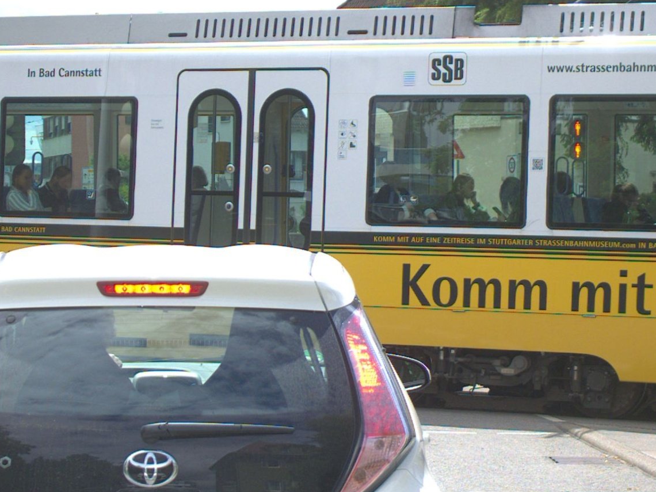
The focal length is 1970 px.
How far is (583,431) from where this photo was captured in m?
16.3

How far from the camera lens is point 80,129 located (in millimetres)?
21955

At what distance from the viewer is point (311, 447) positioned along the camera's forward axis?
5.06 meters

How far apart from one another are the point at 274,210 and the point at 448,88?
6.47 feet

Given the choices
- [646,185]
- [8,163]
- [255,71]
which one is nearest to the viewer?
[646,185]

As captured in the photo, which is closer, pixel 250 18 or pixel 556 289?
pixel 556 289

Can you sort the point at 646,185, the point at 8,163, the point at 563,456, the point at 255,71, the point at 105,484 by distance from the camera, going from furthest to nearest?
the point at 8,163
the point at 255,71
the point at 646,185
the point at 563,456
the point at 105,484

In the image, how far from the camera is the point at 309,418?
5123 mm

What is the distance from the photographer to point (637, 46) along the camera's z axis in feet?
56.7

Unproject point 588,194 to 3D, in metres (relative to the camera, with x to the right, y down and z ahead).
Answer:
(2.59, -0.51, 19.74)

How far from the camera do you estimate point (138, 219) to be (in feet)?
62.1

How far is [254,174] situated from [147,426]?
16.1 m

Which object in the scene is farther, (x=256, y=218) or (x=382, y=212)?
(x=256, y=218)

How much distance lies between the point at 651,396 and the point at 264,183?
4.92 metres

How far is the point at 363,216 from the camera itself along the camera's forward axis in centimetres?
1807

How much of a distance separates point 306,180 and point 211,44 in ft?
5.76

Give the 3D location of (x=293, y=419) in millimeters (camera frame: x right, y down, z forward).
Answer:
(-94, 461, 5271)

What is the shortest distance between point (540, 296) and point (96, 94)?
4.82 m

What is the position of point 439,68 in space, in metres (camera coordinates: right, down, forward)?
(1.01, -1.59, 17.89)

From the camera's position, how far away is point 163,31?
1928cm

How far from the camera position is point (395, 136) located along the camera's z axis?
803 inches

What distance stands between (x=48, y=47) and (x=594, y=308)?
20.2 feet
